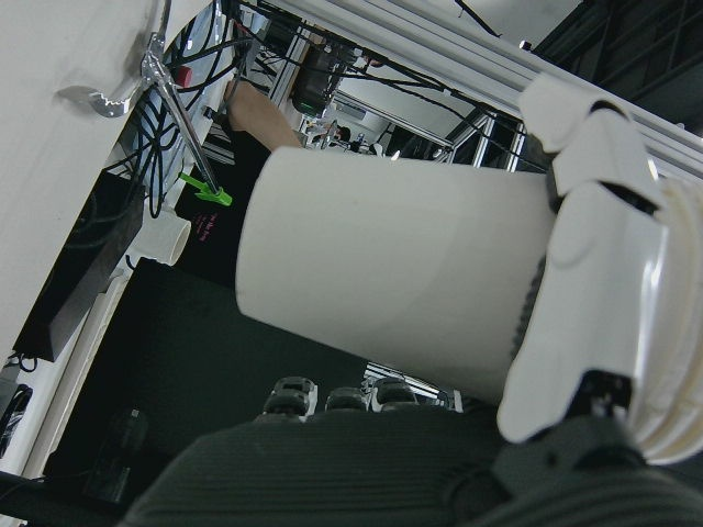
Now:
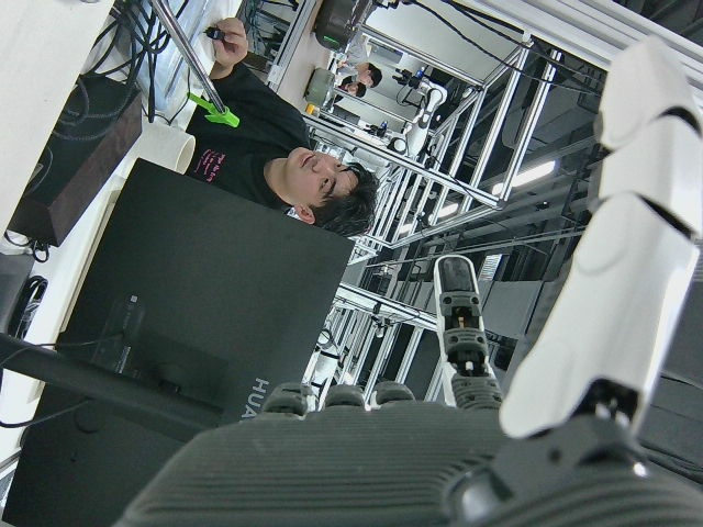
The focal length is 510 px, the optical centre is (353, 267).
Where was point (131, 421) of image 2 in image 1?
out of view
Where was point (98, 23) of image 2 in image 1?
[116, 134]
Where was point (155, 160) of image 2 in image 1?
[152, 254]
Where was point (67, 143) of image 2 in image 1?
[72, 252]
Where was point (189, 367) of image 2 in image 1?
hidden
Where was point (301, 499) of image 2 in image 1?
on the gripper
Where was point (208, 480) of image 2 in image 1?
on the gripper
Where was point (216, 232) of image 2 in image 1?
[228, 336]
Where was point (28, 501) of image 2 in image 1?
out of view
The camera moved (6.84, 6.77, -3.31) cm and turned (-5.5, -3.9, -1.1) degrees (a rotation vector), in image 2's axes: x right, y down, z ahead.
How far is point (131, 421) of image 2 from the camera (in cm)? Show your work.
Match in image 1: out of view, so can't triangulate
Estimated depth: about 66.6 cm
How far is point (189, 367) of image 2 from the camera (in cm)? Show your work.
Match in image 1: hidden, so can't triangulate
Estimated depth: about 66.6 cm
